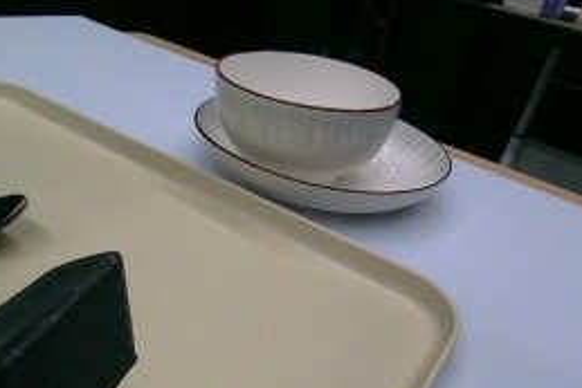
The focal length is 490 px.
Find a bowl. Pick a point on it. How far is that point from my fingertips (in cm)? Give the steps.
Where the fingertips would meet: at (359, 279), depth: about 11.2 cm
Bowl: at (308, 108), depth: about 25.3 cm
Forward = object depth - fingertip depth = 25.3 - 11.2 = 14.1 cm
Right of the fingertips: about -1.5 cm
Down from the fingertips: about -8.0 cm
Total distance = sqrt(forward^2 + right^2 + down^2) = sqrt(14.1^2 + (-1.5)^2 + (-8.0)^2) = 16.3 cm
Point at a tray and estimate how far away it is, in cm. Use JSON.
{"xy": [295, 335], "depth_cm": 20.6}
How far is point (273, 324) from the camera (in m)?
0.210
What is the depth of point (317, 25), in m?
1.670
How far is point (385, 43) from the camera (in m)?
1.643
